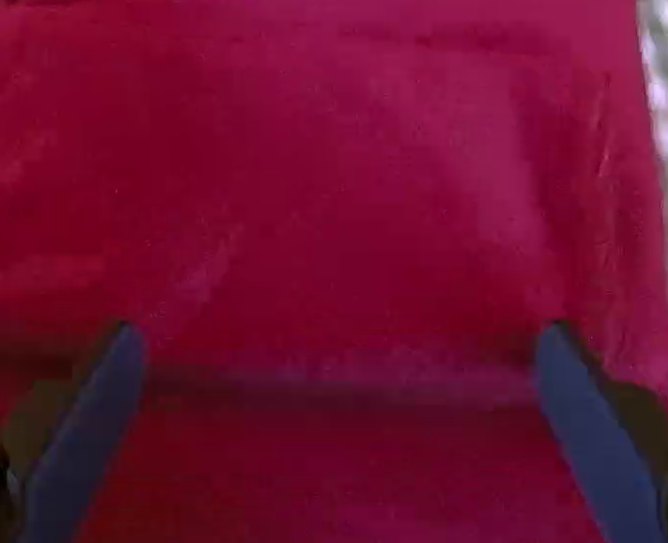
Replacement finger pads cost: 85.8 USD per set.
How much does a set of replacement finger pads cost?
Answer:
A set costs 85.8 USD.
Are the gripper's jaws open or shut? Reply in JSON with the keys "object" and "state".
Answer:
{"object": "gripper jaws", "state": "open"}
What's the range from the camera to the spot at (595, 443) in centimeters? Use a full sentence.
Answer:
The distance between the lens and the spot at (595, 443) is 8.9 centimetres.
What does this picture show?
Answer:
A blurry close-up of deep red or crimson fabric, with two blue-padded gripper fingers reaching in from the lower corners.
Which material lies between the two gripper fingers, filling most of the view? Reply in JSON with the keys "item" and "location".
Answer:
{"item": "red fabric", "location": "between the two gripper fingers"}
